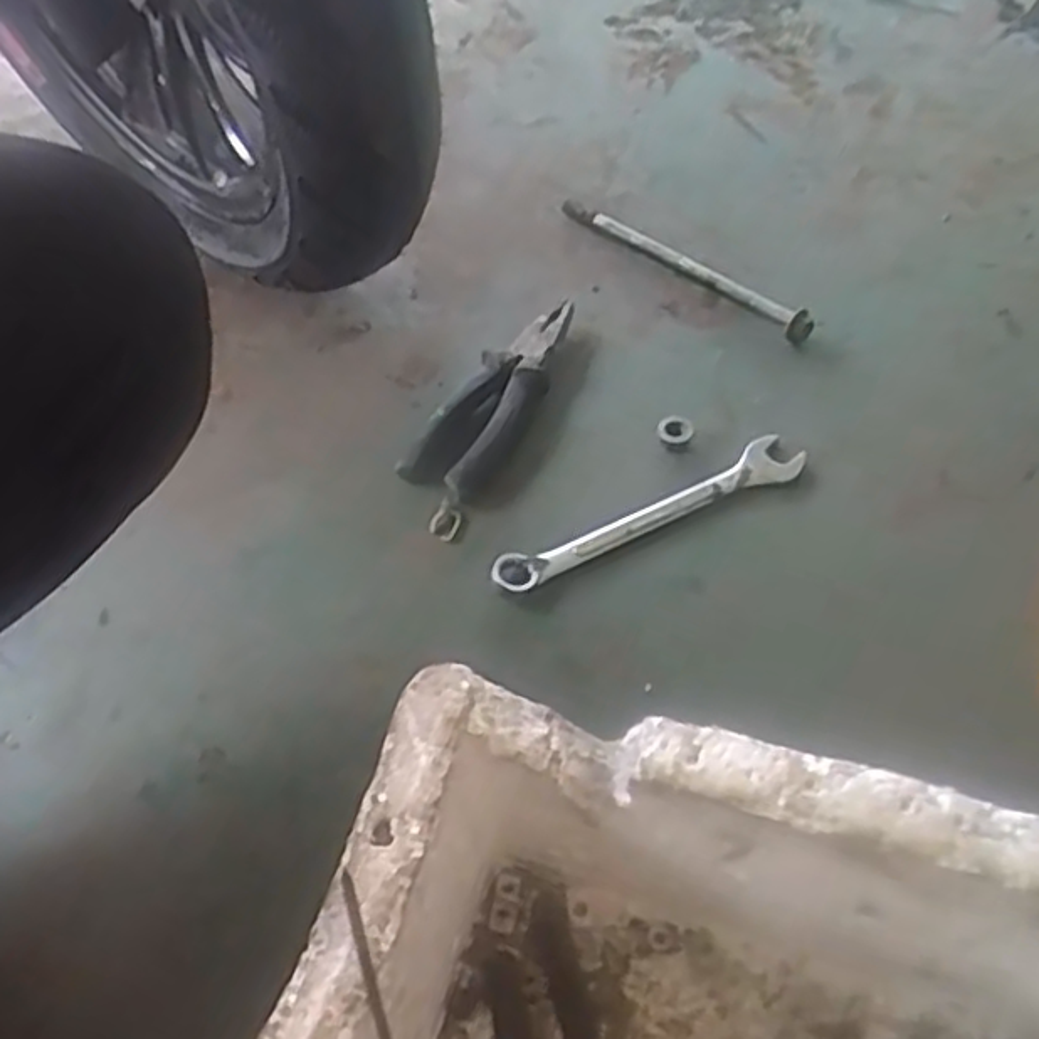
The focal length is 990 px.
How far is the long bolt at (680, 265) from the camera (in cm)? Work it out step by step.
Edges: (566, 200), (808, 338)
Real size parallel to the image plane ≈ 20.3 cm
Apparent size = √((808 - 566)² + (338 - 200)²) = 279 px
Distance = focal length × real size / apparent size = 990 × 20.3 / 279 = 72.0 cm
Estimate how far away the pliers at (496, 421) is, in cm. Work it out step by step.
Edges: (574, 305), (429, 526)
Real size parallel to the image plane ≈ 16.9 cm
Apparent size = √((574 - 429)² + (526 - 305)²) = 264 px
Distance = focal length × real size / apparent size = 990 × 16.9 / 264 = 63.4 cm
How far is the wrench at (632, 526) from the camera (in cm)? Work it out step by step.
Edges: (491, 579), (803, 450)
Real size parallel to the image plane ≈ 19.6 cm
Apparent size = √((803 - 491)² + (579 - 450)²) = 338 px
Distance = focal length × real size / apparent size = 990 × 19.6 / 338 = 57.4 cm
